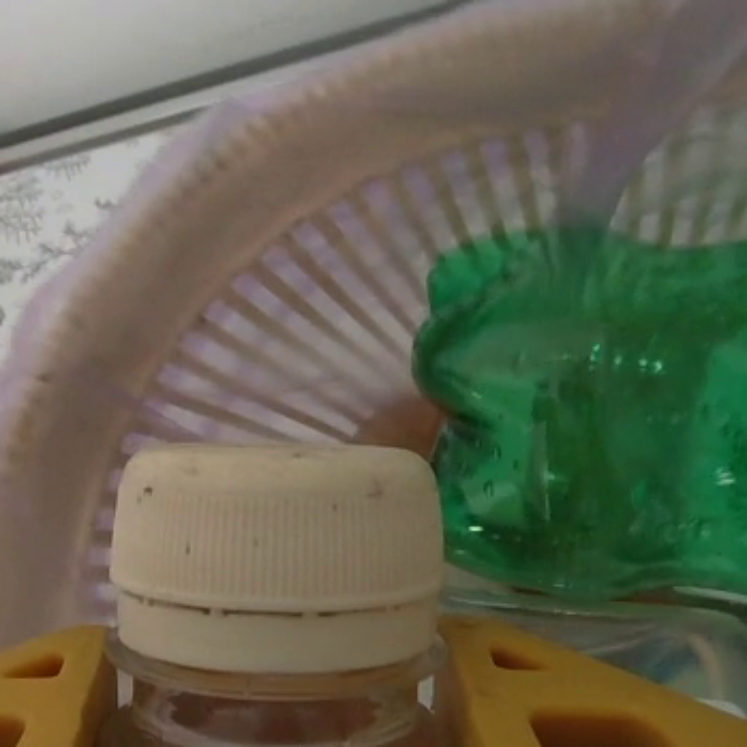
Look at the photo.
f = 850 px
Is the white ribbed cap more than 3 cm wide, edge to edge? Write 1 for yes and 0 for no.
0
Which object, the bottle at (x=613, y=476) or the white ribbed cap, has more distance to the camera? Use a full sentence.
Between the bottle at (x=613, y=476) and the white ribbed cap, the more distant from the lens is the bottle.
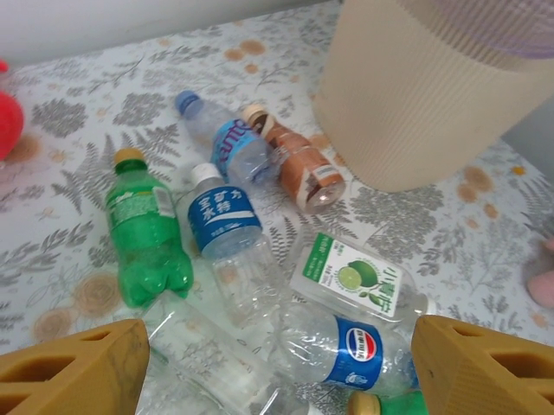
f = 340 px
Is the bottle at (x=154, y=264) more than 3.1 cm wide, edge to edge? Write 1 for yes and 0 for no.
1
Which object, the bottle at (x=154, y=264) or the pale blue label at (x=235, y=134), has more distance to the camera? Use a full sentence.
Between the bottle at (x=154, y=264) and the pale blue label at (x=235, y=134), the more distant from the lens is the pale blue label.
